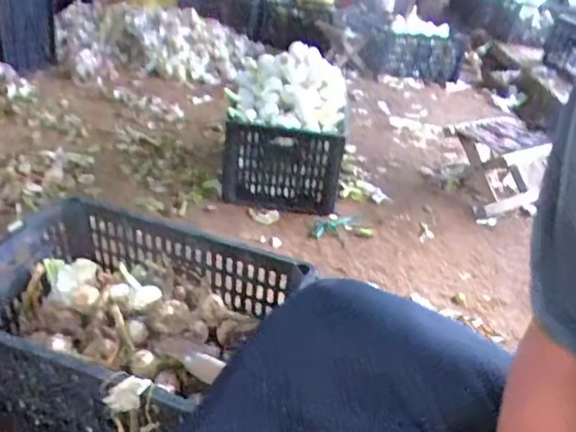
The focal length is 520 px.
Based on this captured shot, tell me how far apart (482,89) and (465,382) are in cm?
229.2

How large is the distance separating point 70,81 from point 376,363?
1.732 m

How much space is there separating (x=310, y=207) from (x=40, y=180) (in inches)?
28.09

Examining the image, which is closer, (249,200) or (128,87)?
(249,200)

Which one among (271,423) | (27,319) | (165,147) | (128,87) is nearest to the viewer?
(271,423)

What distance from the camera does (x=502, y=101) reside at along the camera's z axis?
241.0cm

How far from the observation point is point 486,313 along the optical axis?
3.651ft

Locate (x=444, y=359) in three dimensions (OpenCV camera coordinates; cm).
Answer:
(13.9, 12.7, 45.9)

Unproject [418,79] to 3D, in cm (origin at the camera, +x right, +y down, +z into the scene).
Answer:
(63.6, -66.5, 251.8)

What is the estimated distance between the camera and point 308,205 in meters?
1.356

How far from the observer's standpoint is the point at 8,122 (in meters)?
1.654

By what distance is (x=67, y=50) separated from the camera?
197.5 cm

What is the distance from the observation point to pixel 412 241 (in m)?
1.302

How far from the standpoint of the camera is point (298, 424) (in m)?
0.453

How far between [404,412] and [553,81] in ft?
8.543

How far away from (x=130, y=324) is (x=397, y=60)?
2.257m

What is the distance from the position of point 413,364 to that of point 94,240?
0.627m

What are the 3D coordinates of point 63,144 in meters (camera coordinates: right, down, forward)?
(-0.668, -0.212, 1.535)

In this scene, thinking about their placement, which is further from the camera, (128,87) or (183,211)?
(128,87)

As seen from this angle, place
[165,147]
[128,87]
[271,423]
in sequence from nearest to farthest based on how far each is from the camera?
[271,423] < [165,147] < [128,87]

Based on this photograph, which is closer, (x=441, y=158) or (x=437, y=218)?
(x=437, y=218)

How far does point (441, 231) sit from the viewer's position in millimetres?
1349

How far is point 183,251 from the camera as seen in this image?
841 millimetres
